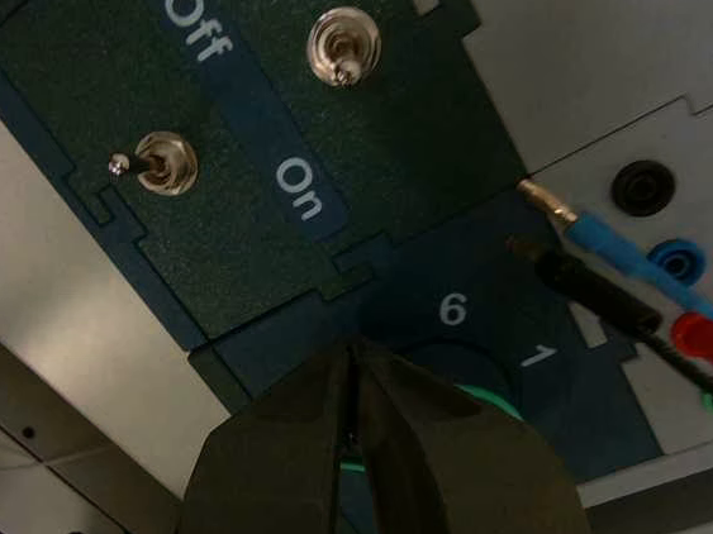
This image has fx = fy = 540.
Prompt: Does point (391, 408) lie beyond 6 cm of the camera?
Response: Yep.

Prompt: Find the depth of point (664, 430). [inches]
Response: 6.5 in.

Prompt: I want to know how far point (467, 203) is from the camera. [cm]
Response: 13.9 cm.

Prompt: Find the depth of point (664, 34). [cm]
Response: 12.2 cm.

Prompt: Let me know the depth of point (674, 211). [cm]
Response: 13.7 cm.

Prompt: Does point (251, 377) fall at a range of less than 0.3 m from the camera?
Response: Yep.

